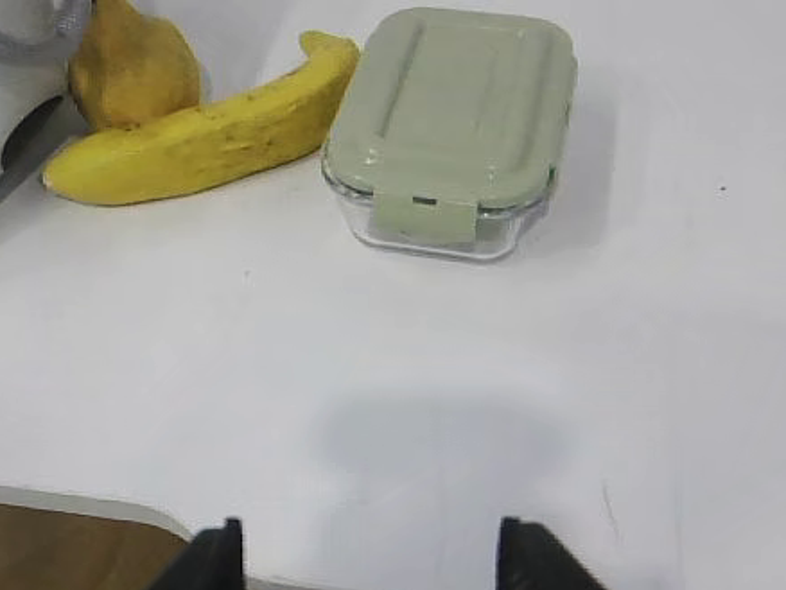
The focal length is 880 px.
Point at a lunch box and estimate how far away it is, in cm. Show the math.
Location: (458, 122)
Opposite edges: (338, 111), (562, 151)
Size in pixels = √((562 - 338)² + (151 - 111)²) = 228 px
Actual size ≈ 10.0 cm
Distance = focal length · actual size / size in pixels = 880 · 10.0 / 228 = 38.6 cm
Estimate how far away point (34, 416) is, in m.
0.370
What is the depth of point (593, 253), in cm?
42.1
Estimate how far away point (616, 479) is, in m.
0.349
